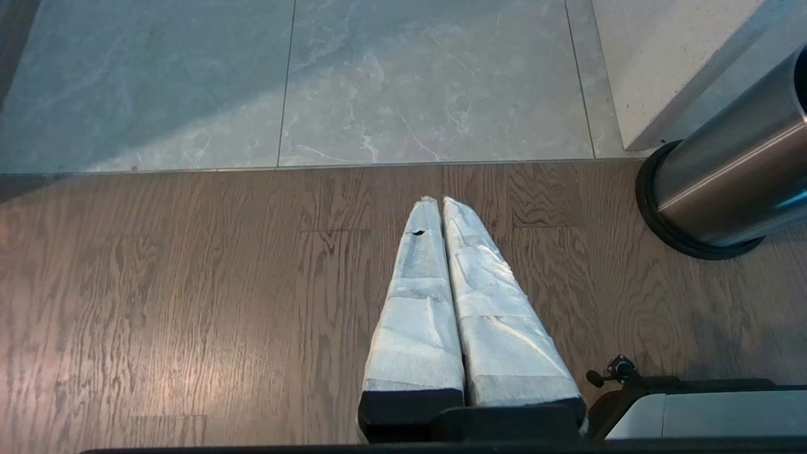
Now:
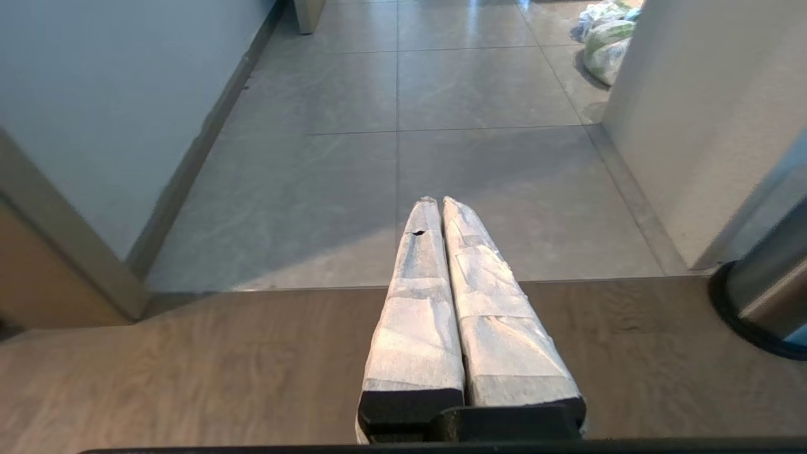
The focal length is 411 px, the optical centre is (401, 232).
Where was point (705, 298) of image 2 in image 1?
[630, 186]
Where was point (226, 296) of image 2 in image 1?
[82, 179]
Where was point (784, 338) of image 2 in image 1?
[695, 238]
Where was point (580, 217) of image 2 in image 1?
[513, 77]
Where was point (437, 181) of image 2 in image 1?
[343, 22]
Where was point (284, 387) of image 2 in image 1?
[146, 284]
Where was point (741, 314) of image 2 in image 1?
[659, 209]
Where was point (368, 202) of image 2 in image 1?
[253, 54]
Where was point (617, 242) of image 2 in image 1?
[549, 112]
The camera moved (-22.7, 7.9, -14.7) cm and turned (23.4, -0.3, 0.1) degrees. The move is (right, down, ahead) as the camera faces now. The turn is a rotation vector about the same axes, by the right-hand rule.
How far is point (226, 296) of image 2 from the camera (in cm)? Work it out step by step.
Same point in image 1: (82, 179)
Lens distortion: small
With the camera's turn undone = (82, 179) rotated by (-23.4, 0.3, -0.1) degrees = (75, 351)
Disparity in x = 75 - 226 = -151 px
Pixels from centre = 75 - 401 = -326 px
Depth = (focal length * move right - pixels from centre * move ahead) / disparity = (411 * (-22.7) - (-326) * (-14.7)) / (-151) = (-9329.7 - 4792.2) / (-151) = -14121.9 / (-151) = 93.5 cm
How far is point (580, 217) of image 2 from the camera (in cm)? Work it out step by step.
Same point in image 1: (513, 77)
Lens distortion: small
With the camera's turn undone = (513, 77) rotated by (-23.4, 0.3, -0.1) degrees = (508, 251)
Disparity in x = 508 - 580 = -72 px
Pixels from centre = 508 - 401 = 107 px
Depth = (focal length * move right - pixels from centre * move ahead) / disparity = (411 * (-22.7) - 107 * (-14.7)) / (-72) = (-9329.7 - (-1572.9)) / (-72) = -7756.8 / (-72) = 107.7 cm
